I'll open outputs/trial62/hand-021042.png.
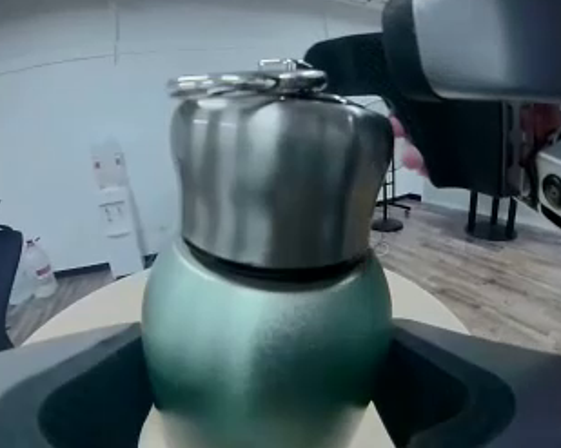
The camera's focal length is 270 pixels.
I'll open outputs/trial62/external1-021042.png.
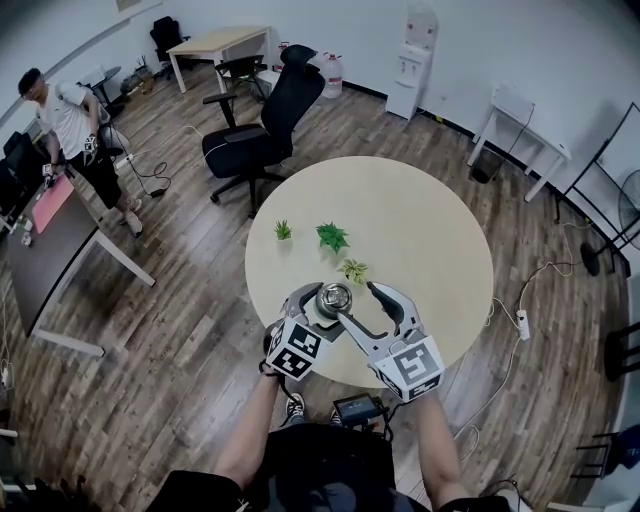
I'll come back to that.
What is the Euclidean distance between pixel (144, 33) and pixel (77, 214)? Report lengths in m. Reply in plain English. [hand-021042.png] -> Roughly 1.9 m.
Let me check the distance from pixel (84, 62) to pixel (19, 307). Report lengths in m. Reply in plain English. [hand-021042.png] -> The distance is about 2.3 m.
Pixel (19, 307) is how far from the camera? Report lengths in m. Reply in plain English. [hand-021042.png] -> I'd say 1.8 m.
